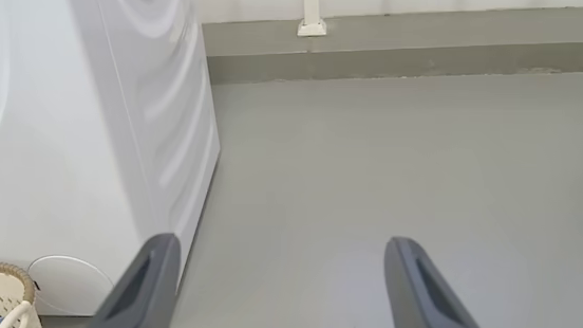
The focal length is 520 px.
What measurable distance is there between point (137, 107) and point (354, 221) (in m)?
0.385

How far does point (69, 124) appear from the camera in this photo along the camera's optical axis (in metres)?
0.490

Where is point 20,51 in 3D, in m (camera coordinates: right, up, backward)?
(-0.238, 0.099, -0.451)

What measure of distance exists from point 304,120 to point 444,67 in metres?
0.366

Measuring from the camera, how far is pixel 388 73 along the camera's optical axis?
1.230 m

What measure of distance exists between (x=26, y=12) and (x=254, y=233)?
46.7 centimetres

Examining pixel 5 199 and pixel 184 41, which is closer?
pixel 5 199

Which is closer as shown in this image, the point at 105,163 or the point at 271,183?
the point at 105,163

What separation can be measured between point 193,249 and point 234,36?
0.698 metres

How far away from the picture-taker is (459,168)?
0.907 m

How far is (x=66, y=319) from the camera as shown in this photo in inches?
26.10

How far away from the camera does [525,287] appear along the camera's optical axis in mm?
677

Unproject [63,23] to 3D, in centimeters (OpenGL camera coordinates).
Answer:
(-19.2, 11.8, -43.5)

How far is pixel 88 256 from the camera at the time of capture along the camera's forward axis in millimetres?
588

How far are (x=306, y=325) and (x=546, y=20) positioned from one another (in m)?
1.008

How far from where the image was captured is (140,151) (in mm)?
575

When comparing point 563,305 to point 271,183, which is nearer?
point 563,305

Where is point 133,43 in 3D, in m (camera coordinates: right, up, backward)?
(-0.168, 0.128, -0.554)

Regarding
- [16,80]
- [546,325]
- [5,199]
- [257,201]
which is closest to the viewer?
[16,80]

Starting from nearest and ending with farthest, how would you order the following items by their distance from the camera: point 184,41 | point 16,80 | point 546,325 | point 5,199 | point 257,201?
point 16,80 < point 5,199 < point 546,325 < point 184,41 < point 257,201

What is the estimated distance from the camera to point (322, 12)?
54.14 inches

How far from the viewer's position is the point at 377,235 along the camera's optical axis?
30.43 inches

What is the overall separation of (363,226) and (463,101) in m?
0.459
